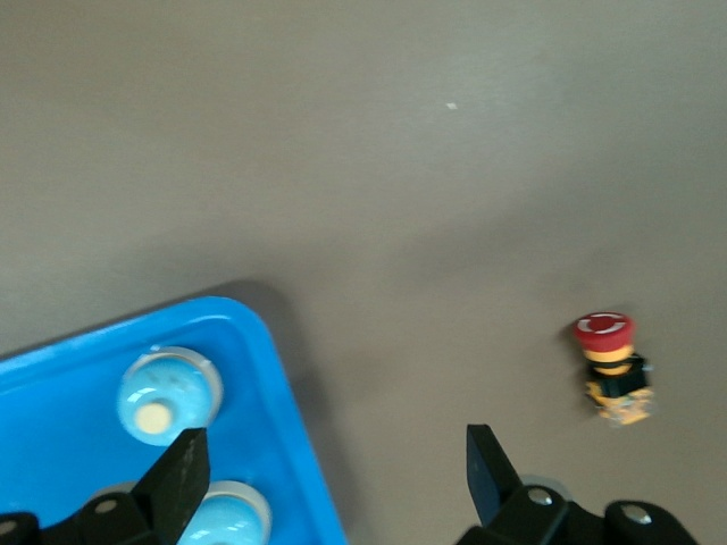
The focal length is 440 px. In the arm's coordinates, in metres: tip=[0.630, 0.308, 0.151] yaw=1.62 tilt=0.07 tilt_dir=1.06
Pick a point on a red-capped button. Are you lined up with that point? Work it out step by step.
Red-capped button: at (602, 332)
Going straight down, the gripper lands at: (336, 324)
Offset right in the image: about 0.185 m
Offset up in the image: about -0.004 m
Image right, in the arm's axes = (cos(yaw), sin(yaw)) = (cos(1.62), sin(1.62)) = (-0.049, 0.999)
Image up, in the arm's axes = (-sin(yaw), cos(yaw)) = (-0.999, -0.049)
Move = offset right * image right + offset up * image up = 0.185 * (-0.049, 0.999) + (-0.004) * (-0.999, -0.049) = (-0.005, 0.185) m
New position = tip + move = (0.630, 0.308) + (-0.005, 0.185) = (0.625, 0.493) m
Length of the move = sqrt((-0.005)^2 + 0.185^2) = 0.185 m
Lined up (within 0.02 m)? 0.185 >= 0.02, so no
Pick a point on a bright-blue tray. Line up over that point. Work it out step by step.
Bright-blue tray: at (66, 447)
Going straight down, the gripper lands at: (336, 324)
Offset right in the image: about -0.194 m
Offset up in the image: about -0.083 m
Image right, in the arm's axes = (cos(yaw), sin(yaw)) = (cos(1.62), sin(1.62)) = (-0.049, 0.999)
Image up, in the arm's axes = (-sin(yaw), cos(yaw)) = (-0.999, -0.049)
Move = offset right * image right + offset up * image up = -0.194 * (-0.049, 0.999) + (-0.083) * (-0.999, -0.049) = (0.092, -0.190) m
New position = tip + move = (0.630, 0.308) + (0.092, -0.190) = (0.722, 0.118) m
Length of the move = sqrt(0.092^2 + (-0.190)^2) = 0.211 m
Already lined up (within 0.02 m)? 0.211 >= 0.02, so no
